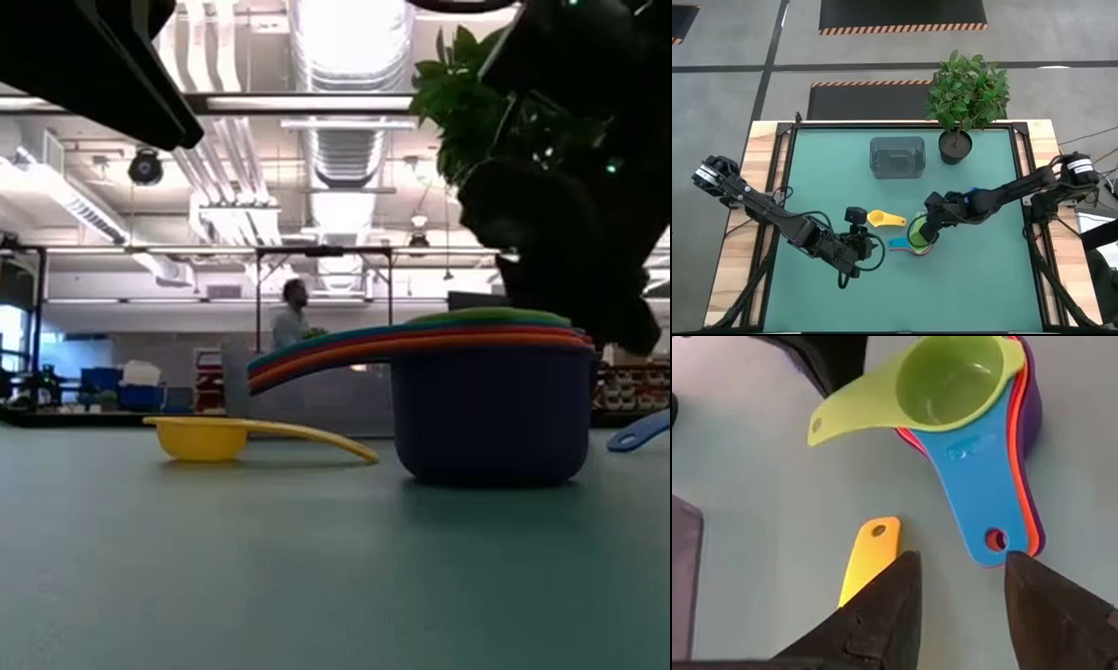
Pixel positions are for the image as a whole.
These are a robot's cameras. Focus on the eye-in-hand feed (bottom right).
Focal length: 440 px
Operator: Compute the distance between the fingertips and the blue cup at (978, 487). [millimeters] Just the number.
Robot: 100
